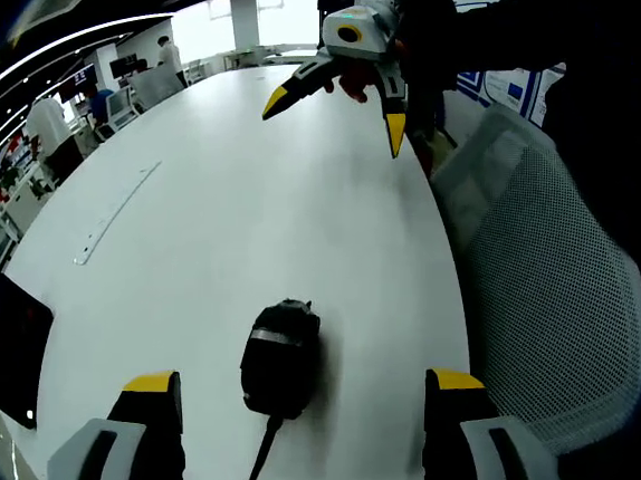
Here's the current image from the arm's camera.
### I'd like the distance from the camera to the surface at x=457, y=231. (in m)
Roughly 0.341 m from the viewpoint.

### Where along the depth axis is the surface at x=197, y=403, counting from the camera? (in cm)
Maybe 16.3 cm.

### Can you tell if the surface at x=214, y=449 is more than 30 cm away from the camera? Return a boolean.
false

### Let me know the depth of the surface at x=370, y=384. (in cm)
Estimated at 18.7 cm.

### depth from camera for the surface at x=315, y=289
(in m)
Its depth is about 0.251 m.

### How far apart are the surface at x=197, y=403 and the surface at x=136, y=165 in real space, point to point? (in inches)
They're about 22.9 in apart.

